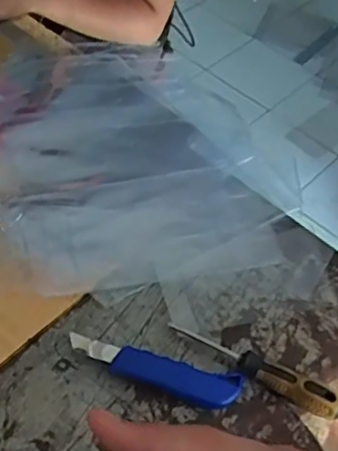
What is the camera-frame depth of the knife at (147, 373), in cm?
61.0
